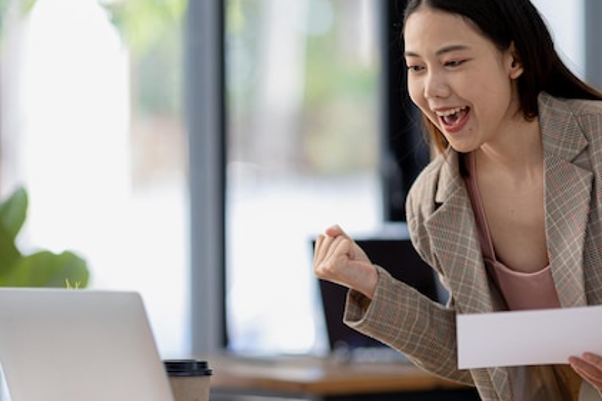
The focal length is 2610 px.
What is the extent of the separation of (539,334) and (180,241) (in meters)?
5.18

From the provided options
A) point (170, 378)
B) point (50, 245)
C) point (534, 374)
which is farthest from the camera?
point (50, 245)

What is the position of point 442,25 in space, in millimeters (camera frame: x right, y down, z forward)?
(199, -246, 3669)

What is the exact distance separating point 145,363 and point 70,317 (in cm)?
14

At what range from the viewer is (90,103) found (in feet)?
25.6

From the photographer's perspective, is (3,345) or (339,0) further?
(339,0)

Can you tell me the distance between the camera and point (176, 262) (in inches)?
321

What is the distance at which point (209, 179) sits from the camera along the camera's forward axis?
8.14m

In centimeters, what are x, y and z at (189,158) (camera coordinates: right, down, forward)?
(-35, -13, 816)

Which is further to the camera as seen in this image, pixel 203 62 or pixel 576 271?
pixel 203 62

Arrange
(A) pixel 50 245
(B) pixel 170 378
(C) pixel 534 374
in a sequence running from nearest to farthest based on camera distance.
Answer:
(B) pixel 170 378 → (C) pixel 534 374 → (A) pixel 50 245

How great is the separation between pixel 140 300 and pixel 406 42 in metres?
0.91

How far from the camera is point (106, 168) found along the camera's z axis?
789cm

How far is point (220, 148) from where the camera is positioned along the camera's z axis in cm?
818

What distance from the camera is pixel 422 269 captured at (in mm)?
6914

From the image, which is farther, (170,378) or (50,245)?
(50,245)

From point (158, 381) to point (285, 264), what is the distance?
5.41 meters

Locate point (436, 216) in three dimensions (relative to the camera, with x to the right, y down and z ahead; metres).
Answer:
(0.20, 0.02, 3.82)

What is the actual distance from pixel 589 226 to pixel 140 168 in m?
4.47

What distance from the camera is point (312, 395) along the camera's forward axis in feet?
20.8

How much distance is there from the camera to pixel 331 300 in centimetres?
650

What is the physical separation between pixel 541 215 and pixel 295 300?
15.3ft

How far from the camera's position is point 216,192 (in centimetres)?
814
